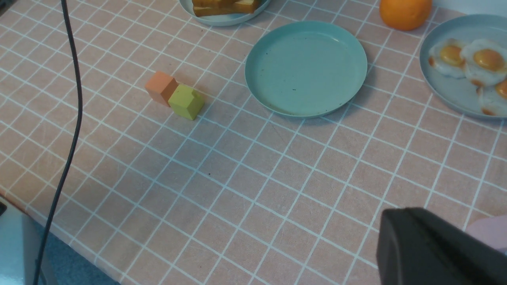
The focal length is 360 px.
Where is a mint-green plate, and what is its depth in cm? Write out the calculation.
Pixel: (307, 65)
Opposite edges: (245, 69), (366, 69)
Size in pixels = 366 - 245 = 121 px
True size ≈ 18.8 cm
Depth = focal length * true size / size in pixels = 360 * 18.8 / 121 = 55.9 cm
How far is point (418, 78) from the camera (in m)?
0.543
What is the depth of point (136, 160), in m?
0.542
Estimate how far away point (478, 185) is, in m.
0.454
